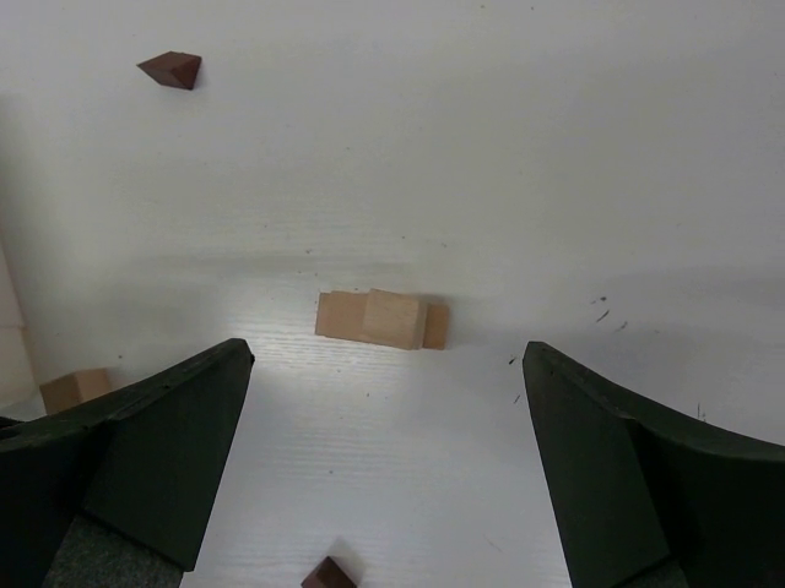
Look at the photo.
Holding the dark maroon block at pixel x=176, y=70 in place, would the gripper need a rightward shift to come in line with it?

No

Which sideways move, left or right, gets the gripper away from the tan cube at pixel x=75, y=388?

Right

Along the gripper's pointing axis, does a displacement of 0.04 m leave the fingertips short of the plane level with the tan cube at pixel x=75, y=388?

Yes

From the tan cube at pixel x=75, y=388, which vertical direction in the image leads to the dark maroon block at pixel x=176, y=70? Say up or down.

Up

